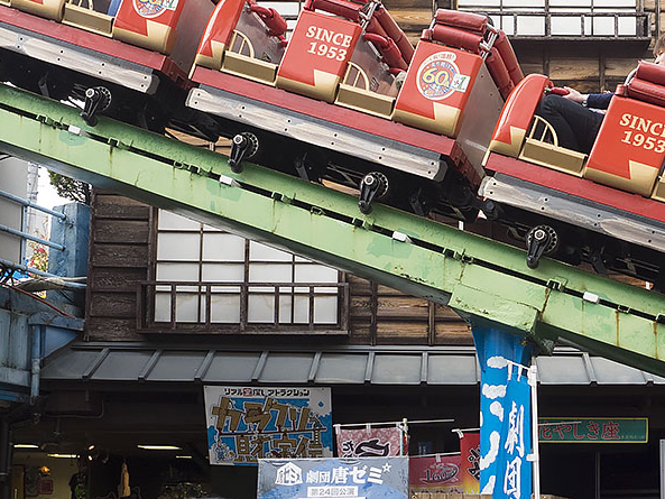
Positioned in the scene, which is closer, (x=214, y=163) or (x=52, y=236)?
(x=214, y=163)

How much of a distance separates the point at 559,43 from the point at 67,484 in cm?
885

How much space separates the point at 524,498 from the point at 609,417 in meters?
4.77

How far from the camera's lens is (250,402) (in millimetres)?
12388

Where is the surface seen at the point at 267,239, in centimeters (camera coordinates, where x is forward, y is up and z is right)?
(967, 8, -52)

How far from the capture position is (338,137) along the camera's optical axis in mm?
9229

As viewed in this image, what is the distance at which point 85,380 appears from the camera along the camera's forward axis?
497 inches

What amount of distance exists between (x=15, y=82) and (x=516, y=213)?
15.7 feet

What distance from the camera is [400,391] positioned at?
499 inches

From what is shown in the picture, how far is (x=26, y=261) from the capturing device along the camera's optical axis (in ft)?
44.8

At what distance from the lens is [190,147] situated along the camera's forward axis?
998 cm

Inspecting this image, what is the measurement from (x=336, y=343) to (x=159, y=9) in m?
4.68

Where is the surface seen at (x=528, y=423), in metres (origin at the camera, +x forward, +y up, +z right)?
(8.50, -1.24, 1.40)

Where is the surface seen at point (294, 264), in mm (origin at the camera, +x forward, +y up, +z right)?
(13491, -167, -428)

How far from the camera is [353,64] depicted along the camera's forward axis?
937 centimetres

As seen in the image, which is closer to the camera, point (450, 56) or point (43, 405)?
point (450, 56)

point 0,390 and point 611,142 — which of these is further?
point 0,390

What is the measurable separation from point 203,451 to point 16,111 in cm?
654

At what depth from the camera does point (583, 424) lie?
12638 mm

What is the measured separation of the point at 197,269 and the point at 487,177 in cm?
536

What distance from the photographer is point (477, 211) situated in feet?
33.1
